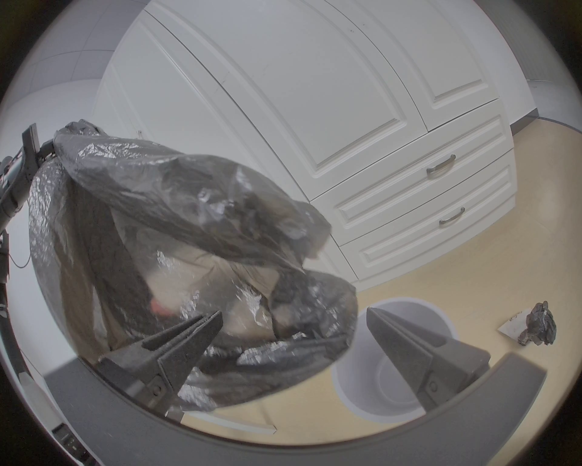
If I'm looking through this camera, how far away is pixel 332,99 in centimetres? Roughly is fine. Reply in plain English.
Looking through the camera, pixel 332,99 is about 31 cm away.

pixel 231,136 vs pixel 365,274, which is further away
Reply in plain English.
Of pixel 231,136 and pixel 365,274, the one sitting further away is pixel 365,274.

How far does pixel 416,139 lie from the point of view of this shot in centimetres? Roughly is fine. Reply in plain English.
From the viewpoint of this photo, pixel 416,139 is 31 cm away.

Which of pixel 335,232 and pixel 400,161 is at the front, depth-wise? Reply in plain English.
In the depth comparison of pixel 335,232 and pixel 400,161, the closer one is pixel 400,161.

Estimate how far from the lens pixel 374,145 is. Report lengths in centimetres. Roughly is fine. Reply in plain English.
The camera sees pixel 374,145 at a depth of 35 cm.

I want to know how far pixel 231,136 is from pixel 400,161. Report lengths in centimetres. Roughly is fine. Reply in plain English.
A string stretched from pixel 231,136 to pixel 400,161 would measure 48 cm.

